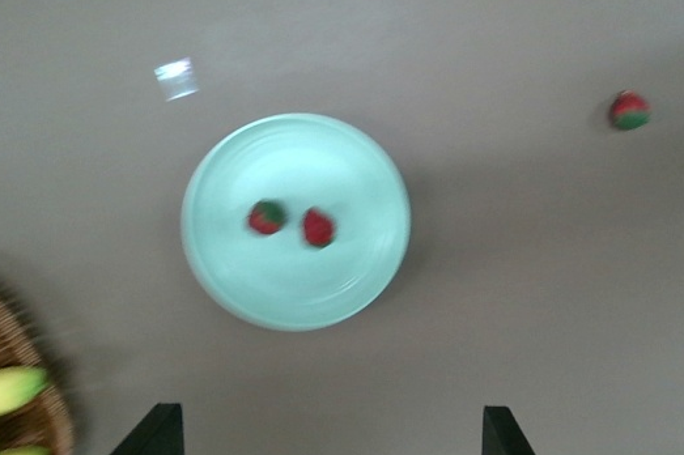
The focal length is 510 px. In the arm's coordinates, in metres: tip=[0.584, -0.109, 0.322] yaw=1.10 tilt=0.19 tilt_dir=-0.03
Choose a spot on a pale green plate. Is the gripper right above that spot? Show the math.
Pale green plate: pixel (348, 166)
Where the gripper would land: (326, 204)
Error right in the image ≈ 0.021 m
Error up in the image ≈ 0.034 m
Image right, in the arm's axes = (cos(yaw), sin(yaw)) = (cos(1.10), sin(1.10)) = (0.454, 0.891)
Image up, in the arm's axes = (-sin(yaw), cos(yaw)) = (-0.891, 0.454)
Move = error right × image right + error up × image up = 0.021 × (0.454, 0.891) + 0.034 × (-0.891, 0.454) = (-0.021, 0.034) m
Goal = tip + move = (0.584, -0.109) + (-0.021, 0.034) = (0.563, -0.075) m
Distance to move = √((-0.021)² + 0.034²) = 0.040 m
Lined up (within 0.02 m)? 0.040 ≥ 0.02, so no
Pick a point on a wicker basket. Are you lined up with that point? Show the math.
Wicker basket: pixel (3, 318)
Where the gripper would land: (326, 204)
Error right in the image ≈ -0.285 m
Error up in the image ≈ -0.081 m
Image right, in the arm's axes = (cos(yaw), sin(yaw)) = (cos(1.10), sin(1.10)) = (0.454, 0.891)
Image up, in the arm's axes = (-sin(yaw), cos(yaw)) = (-0.891, 0.454)
Move = error right × image right + error up × image up = -0.285 × (0.454, 0.891) + (-0.081) × (-0.891, 0.454) = (-0.057, -0.291) m
Goal = tip + move = (0.584, -0.109) + (-0.057, -0.291) = (0.527, -0.400) m
Distance to move = √((-0.057)² + (-0.291)²) = 0.297 m
Lined up (within 0.02 m)? 0.297 ≥ 0.02, so no
